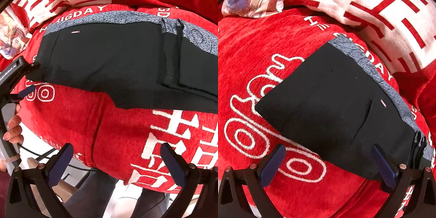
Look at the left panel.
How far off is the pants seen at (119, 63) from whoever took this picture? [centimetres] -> 16.9
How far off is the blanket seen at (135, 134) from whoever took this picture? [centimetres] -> 17.5
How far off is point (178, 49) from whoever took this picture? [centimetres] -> 11.2
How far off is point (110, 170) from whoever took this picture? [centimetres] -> 22.0
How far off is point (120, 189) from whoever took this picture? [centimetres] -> 74.4
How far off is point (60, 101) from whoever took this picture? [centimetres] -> 22.8
